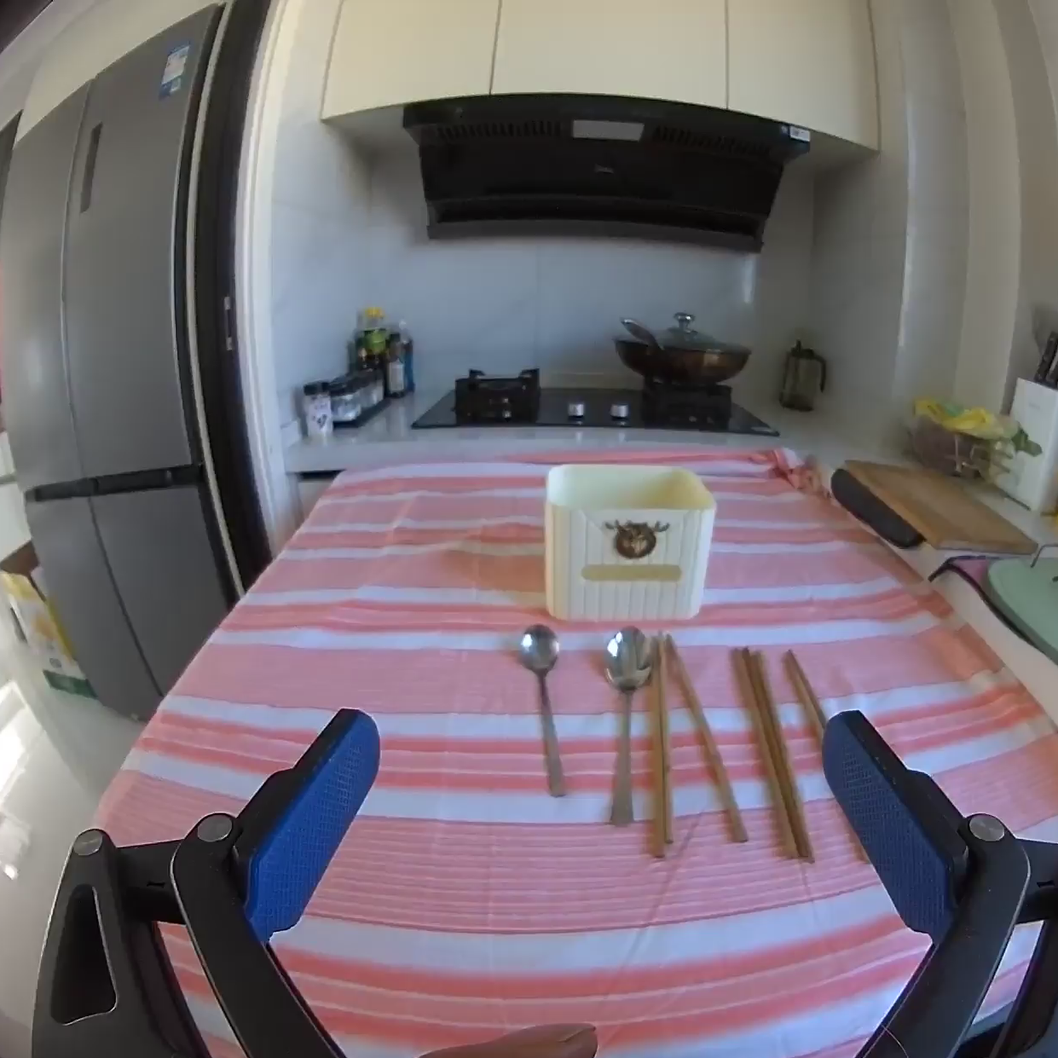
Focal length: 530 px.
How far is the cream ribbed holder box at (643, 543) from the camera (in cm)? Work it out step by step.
Actual size: about 15.6 cm
Edge pixels: (545, 541), (710, 545)
Size in the image = sqrt((710 - 545)^2 + (545 - 541)^2) = 165 px
Depth = focal length * actual size / size in the image = 530 * 15.6 / 165 = 50.1 cm
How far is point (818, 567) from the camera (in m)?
0.637
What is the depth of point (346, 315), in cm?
109.9
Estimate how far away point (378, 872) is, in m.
0.267
